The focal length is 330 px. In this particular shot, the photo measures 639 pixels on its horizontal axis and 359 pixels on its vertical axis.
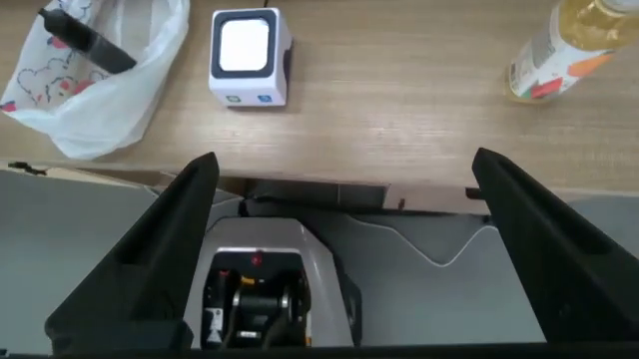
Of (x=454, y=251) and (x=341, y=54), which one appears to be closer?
(x=341, y=54)

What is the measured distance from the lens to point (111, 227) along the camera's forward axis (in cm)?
130.6

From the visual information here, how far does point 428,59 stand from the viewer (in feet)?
1.453

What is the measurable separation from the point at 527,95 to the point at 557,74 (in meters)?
0.054

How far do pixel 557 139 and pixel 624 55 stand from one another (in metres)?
0.141

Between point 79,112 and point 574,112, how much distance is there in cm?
62.0

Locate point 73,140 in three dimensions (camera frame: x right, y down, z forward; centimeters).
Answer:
(-33.4, -5.3, 43.8)

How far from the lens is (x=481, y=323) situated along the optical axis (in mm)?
1033

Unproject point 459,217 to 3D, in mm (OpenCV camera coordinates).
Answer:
(479, 131, 1098)

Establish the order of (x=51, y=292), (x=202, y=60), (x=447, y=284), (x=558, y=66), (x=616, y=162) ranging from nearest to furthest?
(x=558, y=66) < (x=616, y=162) < (x=202, y=60) < (x=447, y=284) < (x=51, y=292)

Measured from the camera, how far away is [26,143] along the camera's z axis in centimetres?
51.3

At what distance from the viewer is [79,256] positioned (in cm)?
130.4

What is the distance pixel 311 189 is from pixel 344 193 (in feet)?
0.402

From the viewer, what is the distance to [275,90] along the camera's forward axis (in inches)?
16.38

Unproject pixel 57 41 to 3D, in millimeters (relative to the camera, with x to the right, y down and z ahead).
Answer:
(-387, -205, 476)

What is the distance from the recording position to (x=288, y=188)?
1179 mm

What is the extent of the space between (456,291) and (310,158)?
0.869 m

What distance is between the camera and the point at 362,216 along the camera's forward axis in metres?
1.149

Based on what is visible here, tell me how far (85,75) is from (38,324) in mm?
1280

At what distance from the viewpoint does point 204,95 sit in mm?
483

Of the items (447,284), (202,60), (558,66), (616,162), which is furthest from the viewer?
(447,284)

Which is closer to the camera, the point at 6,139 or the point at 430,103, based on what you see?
the point at 430,103
